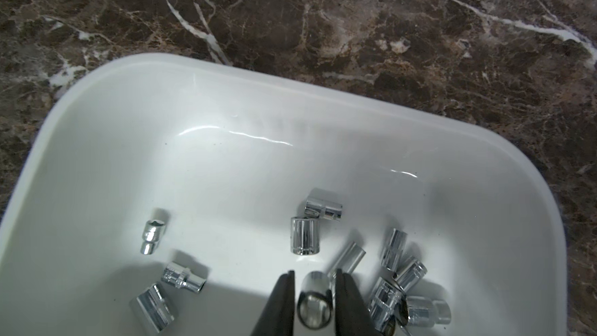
how far do I still have to push forward to be even with the short socket near (305,227)
Round it. Tell me briefly.
About 6 centimeters, forward only.

